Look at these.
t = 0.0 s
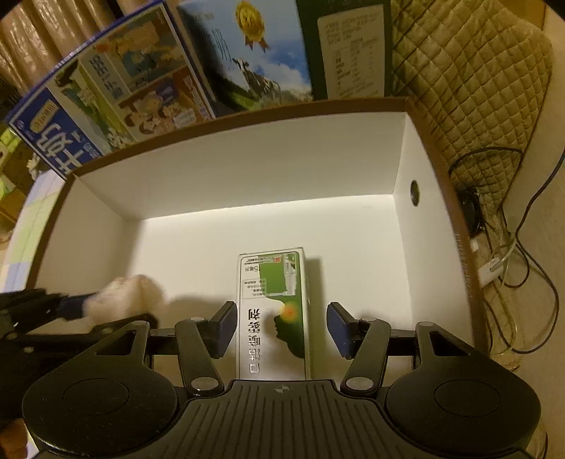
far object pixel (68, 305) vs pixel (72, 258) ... pixel (72, 258)
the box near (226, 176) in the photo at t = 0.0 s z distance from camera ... 240 mm
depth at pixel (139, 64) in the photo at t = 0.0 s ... 242 mm
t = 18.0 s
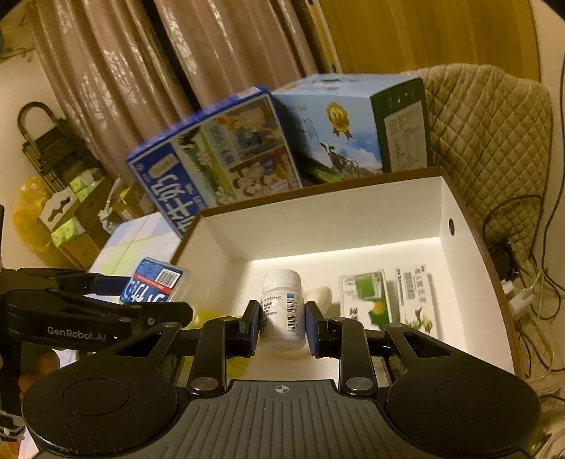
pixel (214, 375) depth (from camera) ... 61 mm
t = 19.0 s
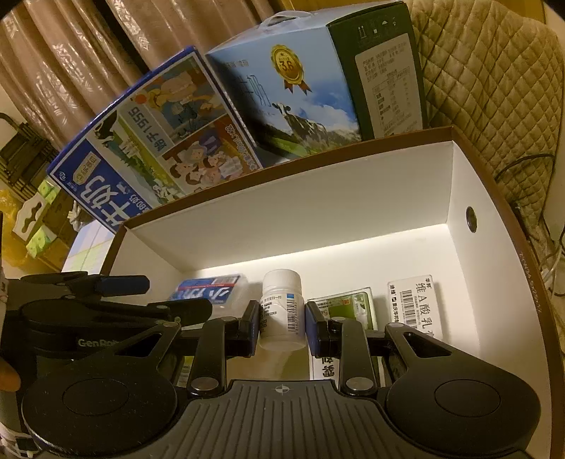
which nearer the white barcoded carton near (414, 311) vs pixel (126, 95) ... the white barcoded carton near (414, 311)
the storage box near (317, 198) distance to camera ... 220 mm
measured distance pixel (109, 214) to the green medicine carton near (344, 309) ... 375 mm
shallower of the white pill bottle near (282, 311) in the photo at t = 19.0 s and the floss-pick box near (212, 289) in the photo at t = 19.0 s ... the white pill bottle
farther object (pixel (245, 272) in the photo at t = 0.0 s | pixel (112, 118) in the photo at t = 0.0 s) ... pixel (112, 118) in the photo at t = 0.0 s
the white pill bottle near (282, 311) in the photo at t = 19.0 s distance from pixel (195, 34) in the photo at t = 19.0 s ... 1253 mm
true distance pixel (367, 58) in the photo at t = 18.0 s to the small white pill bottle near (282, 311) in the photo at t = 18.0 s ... 496 mm
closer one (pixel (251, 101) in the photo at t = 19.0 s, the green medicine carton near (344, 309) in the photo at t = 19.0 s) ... the green medicine carton near (344, 309) in the photo at t = 19.0 s
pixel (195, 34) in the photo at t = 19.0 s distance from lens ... 848 mm
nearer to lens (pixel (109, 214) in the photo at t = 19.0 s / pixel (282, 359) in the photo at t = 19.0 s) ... pixel (282, 359) in the photo at t = 19.0 s
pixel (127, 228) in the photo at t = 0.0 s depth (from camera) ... 313 mm
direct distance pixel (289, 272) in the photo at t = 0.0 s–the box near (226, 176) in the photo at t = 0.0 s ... 108 mm
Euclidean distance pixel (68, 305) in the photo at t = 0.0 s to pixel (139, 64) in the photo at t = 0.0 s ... 290 mm
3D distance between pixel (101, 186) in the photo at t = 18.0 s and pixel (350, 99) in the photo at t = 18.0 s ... 1414 mm
